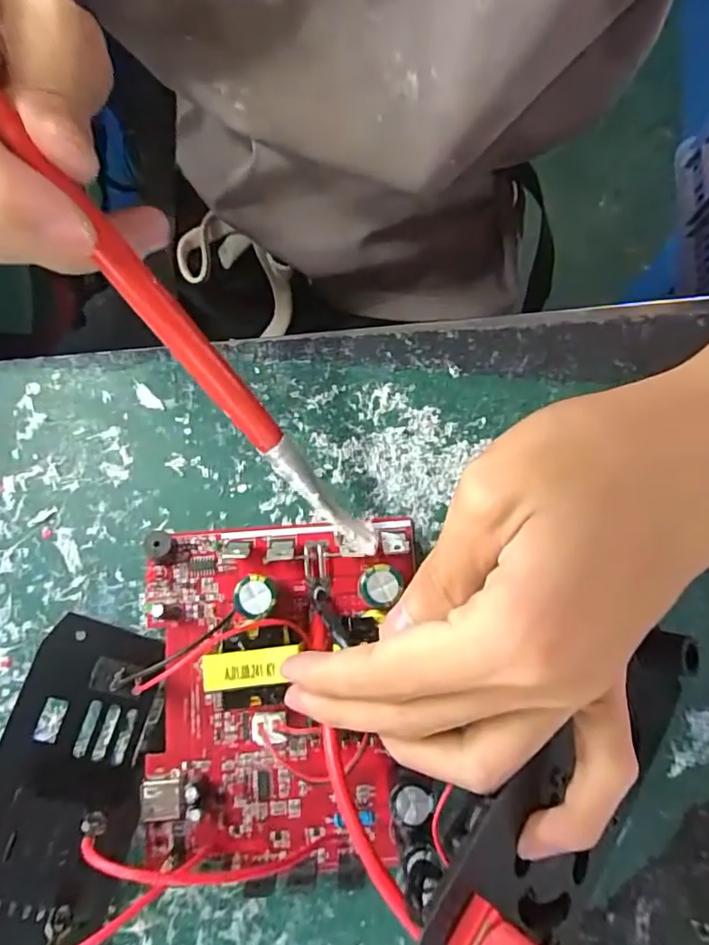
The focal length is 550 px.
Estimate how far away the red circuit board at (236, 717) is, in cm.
19.6
